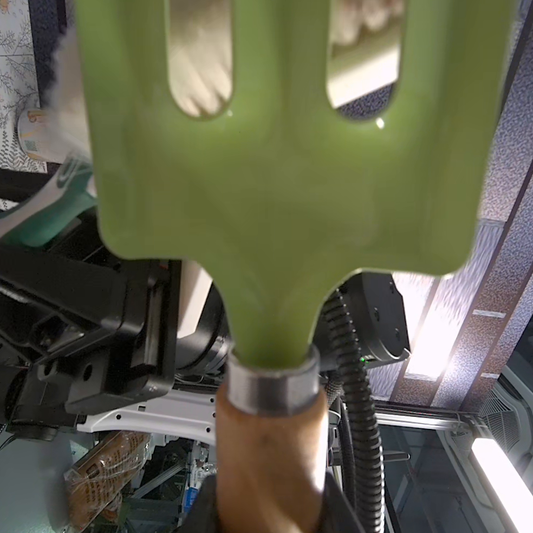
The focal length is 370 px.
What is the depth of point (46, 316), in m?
0.153
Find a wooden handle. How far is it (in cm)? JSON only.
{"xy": [270, 449], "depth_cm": 7.3}
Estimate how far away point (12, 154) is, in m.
0.483
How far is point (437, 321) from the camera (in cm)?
76.1
